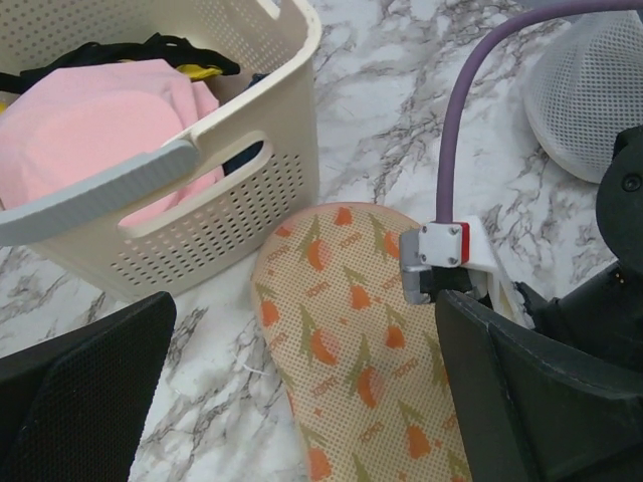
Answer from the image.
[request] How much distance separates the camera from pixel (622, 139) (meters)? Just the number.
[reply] 0.163
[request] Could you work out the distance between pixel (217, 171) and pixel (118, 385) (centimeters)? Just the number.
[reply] 23.6
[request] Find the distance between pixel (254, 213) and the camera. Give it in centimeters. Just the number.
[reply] 37.7
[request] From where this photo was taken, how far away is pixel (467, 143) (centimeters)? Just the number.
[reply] 47.7
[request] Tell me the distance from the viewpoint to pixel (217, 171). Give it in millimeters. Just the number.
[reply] 324
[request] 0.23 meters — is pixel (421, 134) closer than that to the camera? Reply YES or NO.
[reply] NO.
